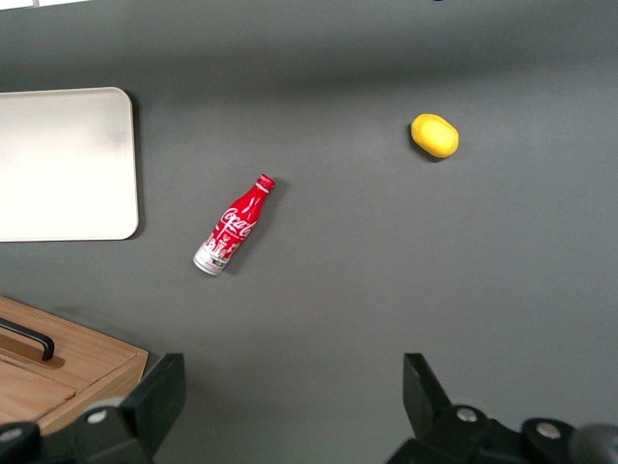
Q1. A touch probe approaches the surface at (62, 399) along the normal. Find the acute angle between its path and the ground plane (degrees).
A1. 1

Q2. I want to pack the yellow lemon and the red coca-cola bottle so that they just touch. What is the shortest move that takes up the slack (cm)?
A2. 23.5

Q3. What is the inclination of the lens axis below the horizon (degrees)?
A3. 84

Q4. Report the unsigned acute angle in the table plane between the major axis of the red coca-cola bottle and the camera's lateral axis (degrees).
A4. 52

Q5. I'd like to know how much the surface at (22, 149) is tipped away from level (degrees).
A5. 0

